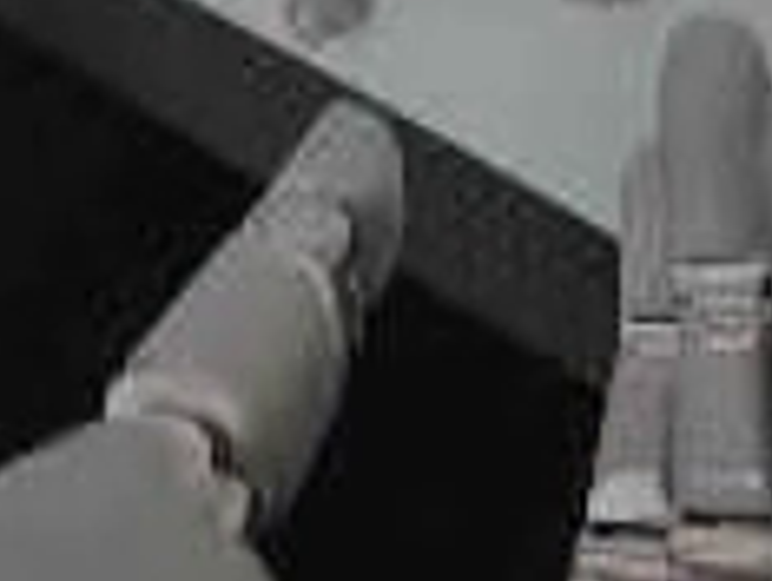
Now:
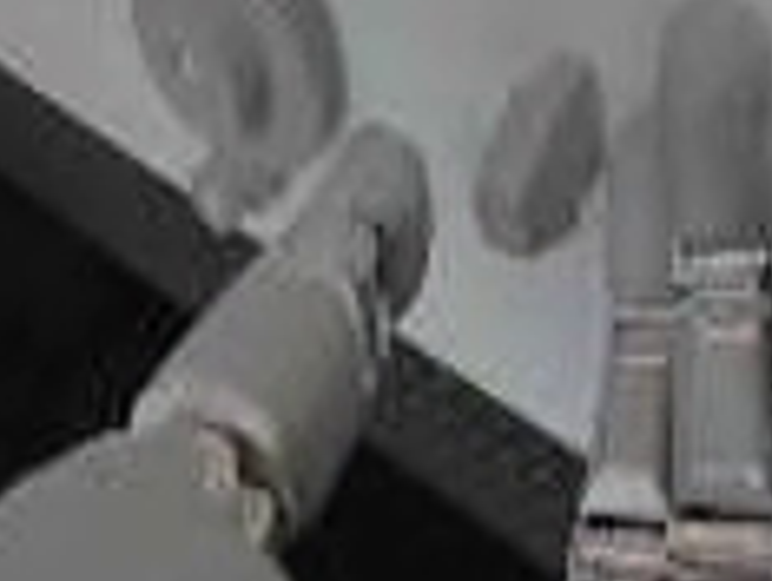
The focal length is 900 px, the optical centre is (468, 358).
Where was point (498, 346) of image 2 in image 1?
[562, 149]
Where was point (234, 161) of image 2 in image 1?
out of view
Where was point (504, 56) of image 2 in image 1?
out of view
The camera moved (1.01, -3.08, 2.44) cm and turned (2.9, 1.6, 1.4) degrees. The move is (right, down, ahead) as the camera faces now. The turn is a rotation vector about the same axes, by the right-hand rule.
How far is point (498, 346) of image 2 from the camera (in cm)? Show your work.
Match in image 1: (562, 149)
Lens distortion: too large to triangulate
Depth by eye ≈ 21.3 cm
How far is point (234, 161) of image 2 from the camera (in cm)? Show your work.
Match in image 1: out of view, so can't triangulate
Depth by eye ≈ 20.7 cm
